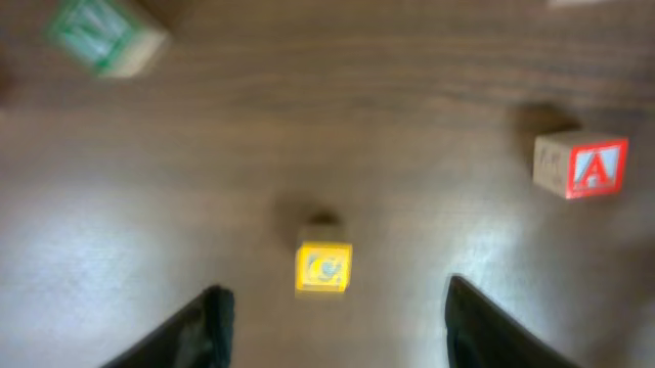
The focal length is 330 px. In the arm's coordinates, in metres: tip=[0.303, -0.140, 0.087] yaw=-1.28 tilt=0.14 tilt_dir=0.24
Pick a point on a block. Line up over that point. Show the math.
Block: pixel (578, 156)
Spot straight below the gripper: (325, 188)
Gap right in the image ≈ 0.126 m
Gap up in the image ≈ 0.026 m
Image right, in the arm's axes = (cos(yaw), sin(yaw)) = (cos(-1.28), sin(-1.28)) = (0.287, -0.958)
Image up, in the arm's axes = (-sin(yaw), cos(yaw)) = (0.958, 0.287)
Move = gap right · image right + gap up · image up = 0.126 · (0.287, -0.958) + 0.026 · (0.958, 0.287) = (0.061, -0.113) m
Goal = tip + move = (0.303, -0.140) + (0.061, -0.113) = (0.364, -0.253) m
Length of the move = √(0.061² + (-0.113)²) = 0.128 m
Lined up before moving (within 0.02 m)? 0.128 ≥ 0.02, so no
